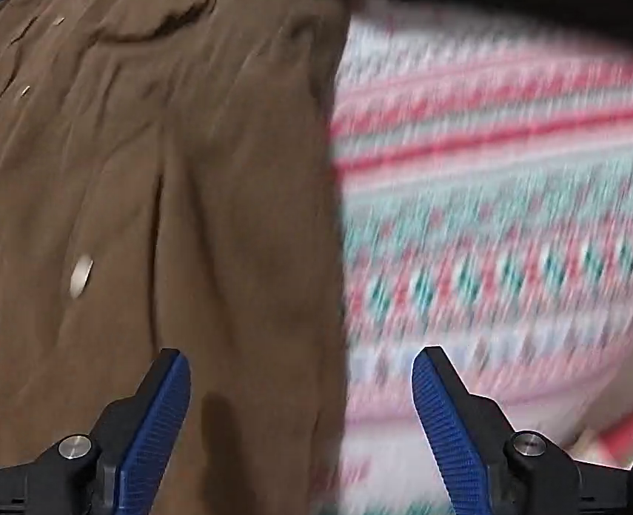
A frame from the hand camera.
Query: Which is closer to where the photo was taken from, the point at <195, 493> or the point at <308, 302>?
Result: point at <195, 493>
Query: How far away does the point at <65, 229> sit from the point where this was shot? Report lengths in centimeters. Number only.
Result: 21.8
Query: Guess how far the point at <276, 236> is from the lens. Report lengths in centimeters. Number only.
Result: 19.1
